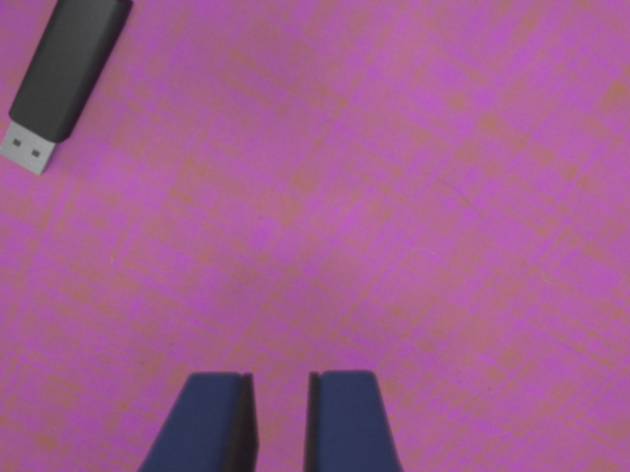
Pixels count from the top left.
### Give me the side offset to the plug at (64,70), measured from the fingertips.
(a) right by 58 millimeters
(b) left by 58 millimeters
(b) left by 58 millimeters

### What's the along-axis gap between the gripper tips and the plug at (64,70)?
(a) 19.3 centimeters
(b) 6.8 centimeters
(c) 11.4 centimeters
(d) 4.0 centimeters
(b) 6.8 centimeters

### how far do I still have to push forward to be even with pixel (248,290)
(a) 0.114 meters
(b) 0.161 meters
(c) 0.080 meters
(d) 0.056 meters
(c) 0.080 meters

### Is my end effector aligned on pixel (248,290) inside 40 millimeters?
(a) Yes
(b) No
(a) Yes

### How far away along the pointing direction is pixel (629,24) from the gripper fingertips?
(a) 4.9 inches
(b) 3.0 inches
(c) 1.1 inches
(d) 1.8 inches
(b) 3.0 inches

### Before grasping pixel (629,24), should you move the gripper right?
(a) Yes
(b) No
(a) Yes

